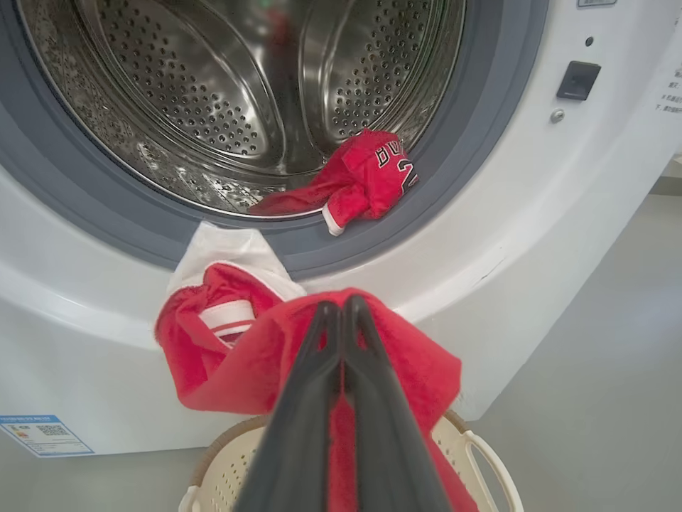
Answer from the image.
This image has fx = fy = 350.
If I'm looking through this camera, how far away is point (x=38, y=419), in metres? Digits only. 0.343
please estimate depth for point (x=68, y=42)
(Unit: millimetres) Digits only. 419
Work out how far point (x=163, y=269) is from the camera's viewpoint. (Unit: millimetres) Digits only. 268
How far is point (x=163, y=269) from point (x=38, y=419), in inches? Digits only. 10.0
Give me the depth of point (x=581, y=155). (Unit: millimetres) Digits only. 249
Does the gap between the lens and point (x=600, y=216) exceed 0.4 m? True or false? False
